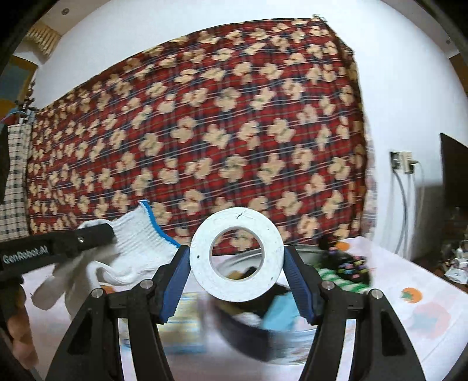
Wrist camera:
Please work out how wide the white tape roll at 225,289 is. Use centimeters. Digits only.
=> 6
